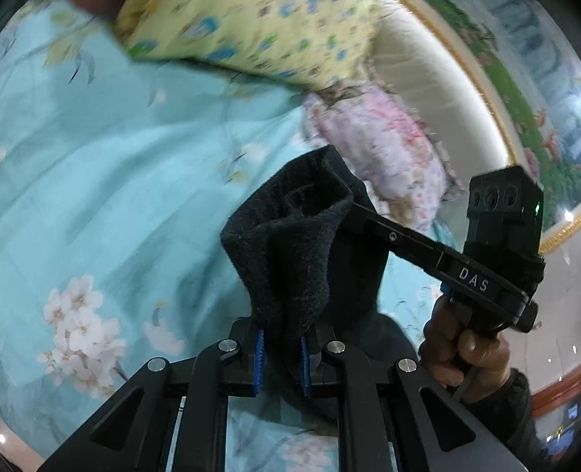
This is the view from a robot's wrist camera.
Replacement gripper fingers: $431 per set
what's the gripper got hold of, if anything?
It looks to be holding a bunched-up piece of dark fabric.
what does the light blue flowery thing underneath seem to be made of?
It seems to be made of woven cloth, like a printed bed sheet.
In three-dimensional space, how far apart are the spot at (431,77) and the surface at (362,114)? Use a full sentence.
The straight-line distance between the spot at (431,77) and the surface at (362,114) is 9.9 inches.
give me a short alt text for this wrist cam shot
Black grippers over a flower-patterned bed, with a dark piece of cloth bunched up between them.
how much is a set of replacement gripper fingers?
A set of replacement gripper fingers costs $431.
